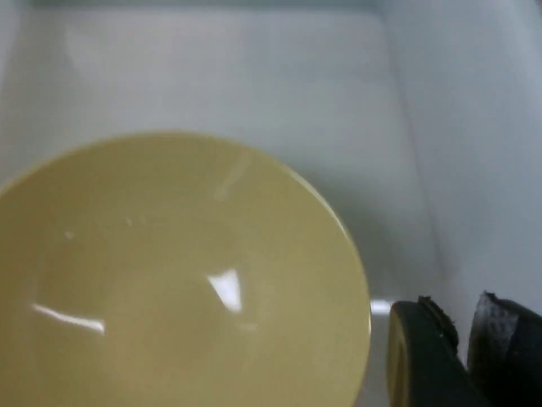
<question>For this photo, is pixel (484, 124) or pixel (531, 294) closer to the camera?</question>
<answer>Pixel (531, 294)</answer>
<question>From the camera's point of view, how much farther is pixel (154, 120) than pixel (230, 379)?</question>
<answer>~14.3 centimeters</answer>
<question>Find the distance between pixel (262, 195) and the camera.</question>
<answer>~31.0 centimeters</answer>
